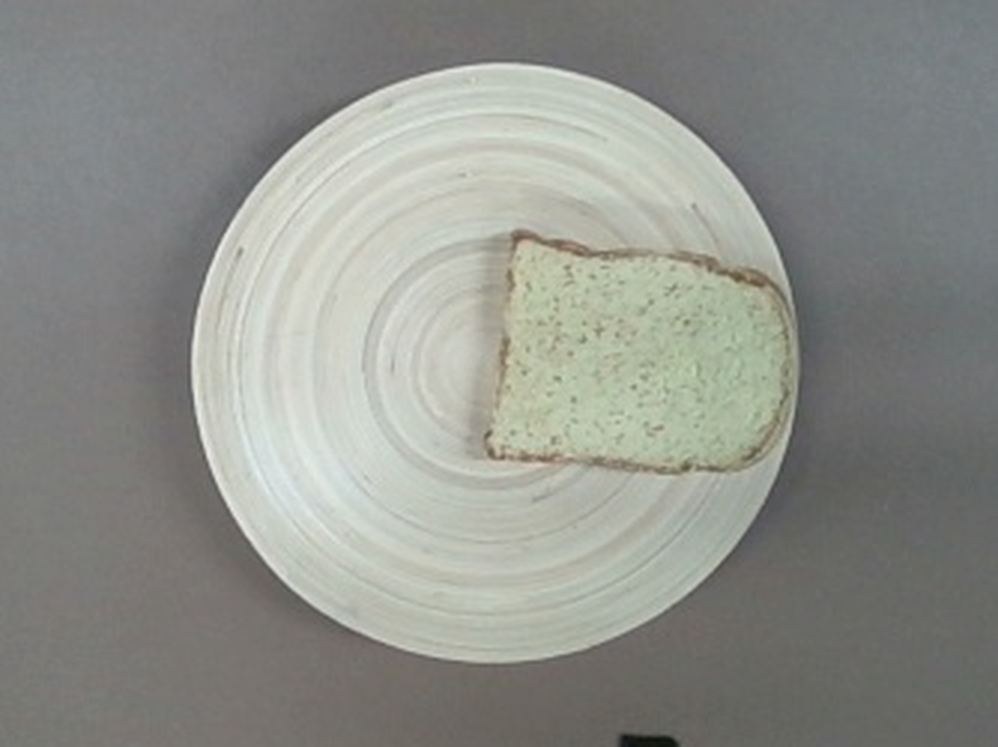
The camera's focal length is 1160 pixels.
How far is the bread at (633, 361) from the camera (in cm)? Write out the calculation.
Real size ≈ 14.4 cm
Opposite edges: (503, 345), (794, 381)
Size in pixels = √((794 − 503)² + (381 − 345)²) = 293 px
Distance = focal length × real size / size in pixels = 1160 × 14.4 / 293 = 57.0 cm
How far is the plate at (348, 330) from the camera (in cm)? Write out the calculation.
Real size ≈ 30.6 cm
Opposite edges: (490, 67), (490, 661)
Size in pixels = 661 − 67 = 594 px
Distance = focal length × real size / size in pixels = 1160 × 30.6 / 594 = 59.8 cm
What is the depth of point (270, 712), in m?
0.652
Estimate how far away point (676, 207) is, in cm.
58.3
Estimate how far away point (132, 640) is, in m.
0.647
